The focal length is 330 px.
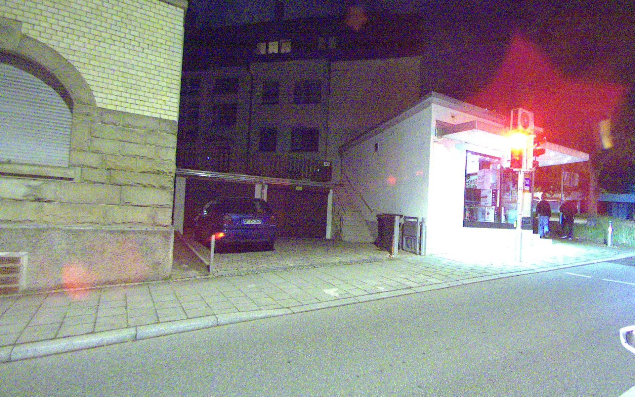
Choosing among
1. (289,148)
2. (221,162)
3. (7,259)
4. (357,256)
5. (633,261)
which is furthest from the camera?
(289,148)

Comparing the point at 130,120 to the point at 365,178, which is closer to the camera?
the point at 130,120

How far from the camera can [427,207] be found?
353 inches

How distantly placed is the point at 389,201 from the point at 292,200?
4.15 meters

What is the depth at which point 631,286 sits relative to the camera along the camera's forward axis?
618 cm

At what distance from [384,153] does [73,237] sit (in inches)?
366

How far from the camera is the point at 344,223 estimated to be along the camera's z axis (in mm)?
12699

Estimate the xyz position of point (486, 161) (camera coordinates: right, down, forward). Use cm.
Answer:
(563, -128, 1103)

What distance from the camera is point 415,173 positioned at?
9.48 meters

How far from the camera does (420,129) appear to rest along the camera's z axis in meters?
9.34

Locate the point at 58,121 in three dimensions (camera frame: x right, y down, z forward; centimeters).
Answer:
(-402, -118, 502)

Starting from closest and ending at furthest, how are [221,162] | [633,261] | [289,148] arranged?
[633,261], [221,162], [289,148]

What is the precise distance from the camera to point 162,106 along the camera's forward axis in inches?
220

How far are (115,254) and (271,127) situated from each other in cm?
1485

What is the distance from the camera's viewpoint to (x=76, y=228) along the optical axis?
4.93m

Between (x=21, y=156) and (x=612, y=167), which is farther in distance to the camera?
(x=612, y=167)

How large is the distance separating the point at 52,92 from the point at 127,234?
2.35 metres

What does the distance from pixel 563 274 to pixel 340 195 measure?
956 cm

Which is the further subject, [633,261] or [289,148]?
[289,148]

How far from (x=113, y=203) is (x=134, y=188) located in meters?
0.37

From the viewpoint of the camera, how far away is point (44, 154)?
4.94 meters

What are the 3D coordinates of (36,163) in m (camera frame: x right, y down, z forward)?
(-4.16, -0.53, 4.78)

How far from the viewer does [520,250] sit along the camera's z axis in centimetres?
956
